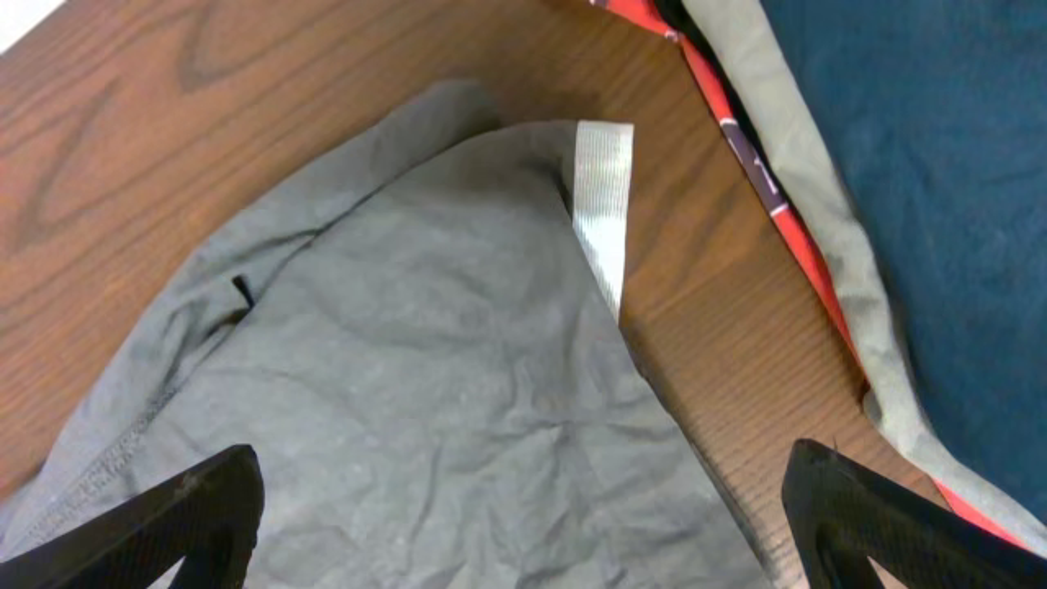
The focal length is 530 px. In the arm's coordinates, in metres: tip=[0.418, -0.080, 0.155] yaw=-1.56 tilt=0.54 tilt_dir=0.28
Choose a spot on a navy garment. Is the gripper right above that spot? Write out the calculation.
Navy garment: at (933, 180)
Spot straight below the gripper: (572, 398)
Error right in the picture ≈ 0.134 m
Error up in the picture ≈ 0.086 m
Picture right, in the arm's axes = (cos(yaw), sin(yaw)) = (cos(-1.56), sin(-1.56)) = (0.011, -1.000)
Picture up, in the arm's axes = (-sin(yaw), cos(yaw)) = (1.000, 0.011)
Move = error right * picture right + error up * picture up = 0.134 * (0.011, -1.000) + 0.086 * (1.000, 0.011) = (0.087, -0.133) m
New position = tip + move = (0.418, -0.080) + (0.087, -0.133) = (0.505, -0.213) m
Length of the move = sqrt(0.087^2 + (-0.133)^2) = 0.159 m
Lined up (within 0.02 m)? 0.159 >= 0.02, so no
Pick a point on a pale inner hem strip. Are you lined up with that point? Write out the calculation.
Pale inner hem strip: at (604, 206)
Spot straight below the gripper: (572, 398)
Error right in the picture ≈ 0.015 m
Error up in the picture ≈ 0.082 m
Picture right, in the arm's axes = (cos(yaw), sin(yaw)) = (cos(-1.56), sin(-1.56)) = (0.011, -1.000)
Picture up, in the arm's axes = (-sin(yaw), cos(yaw)) = (1.000, 0.011)
Move = error right * picture right + error up * picture up = 0.015 * (0.011, -1.000) + 0.082 * (1.000, 0.011) = (0.082, -0.014) m
New position = tip + move = (0.418, -0.080) + (0.082, -0.014) = (0.500, -0.094) m
Length of the move = sqrt(0.082^2 + (-0.014)^2) = 0.083 m
Lined up (within 0.02 m)? 0.083 >= 0.02, so no
